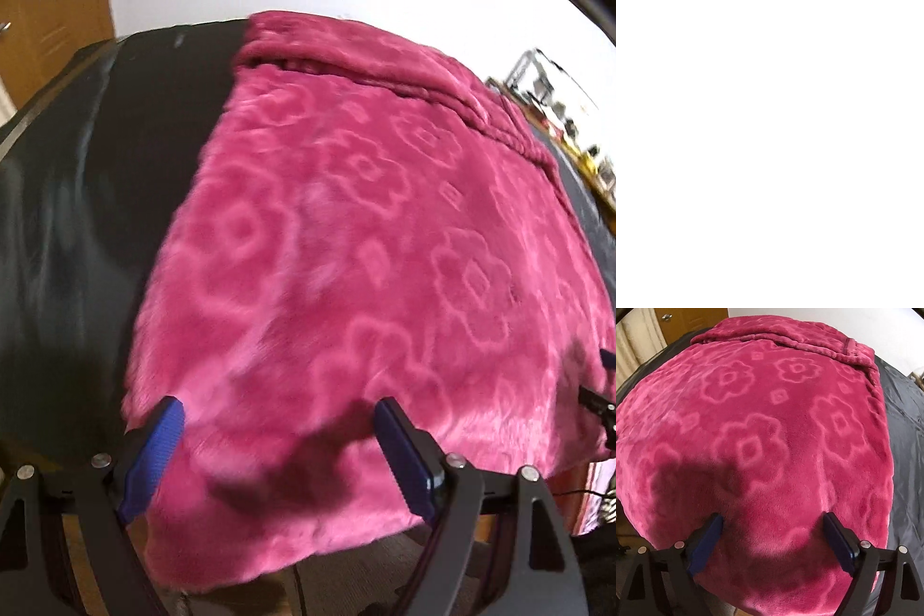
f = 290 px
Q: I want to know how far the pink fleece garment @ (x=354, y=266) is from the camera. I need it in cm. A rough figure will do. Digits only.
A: 14
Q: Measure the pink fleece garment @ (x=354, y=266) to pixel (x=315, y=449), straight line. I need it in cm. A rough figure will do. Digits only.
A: 8
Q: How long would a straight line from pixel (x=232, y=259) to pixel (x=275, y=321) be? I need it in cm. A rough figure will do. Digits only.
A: 3
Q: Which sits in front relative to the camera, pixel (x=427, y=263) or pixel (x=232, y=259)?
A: pixel (x=232, y=259)
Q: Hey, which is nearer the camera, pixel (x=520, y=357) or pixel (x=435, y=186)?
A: pixel (x=520, y=357)
